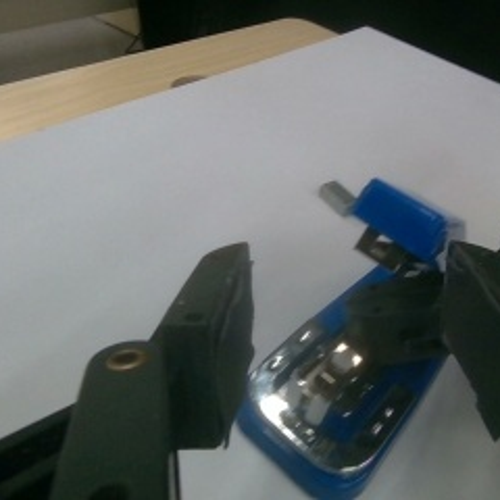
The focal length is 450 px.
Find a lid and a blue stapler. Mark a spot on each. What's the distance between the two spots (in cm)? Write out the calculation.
Lid: pixel (398, 217), depth: about 14.9 cm
Blue stapler: pixel (353, 401), depth: about 15.8 cm
Offset in the image plane: about 6.5 cm
Depth offset = 15.8 - 14.9 = 0.9 cm
Straight-line distance = sqrt(offset in the image plane^2 + depth offset^2) = sqrt(6.5^2 + 0.9^2) = 6.6 cm
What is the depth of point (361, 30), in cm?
52.0
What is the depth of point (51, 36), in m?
1.381
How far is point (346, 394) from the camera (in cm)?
15.7
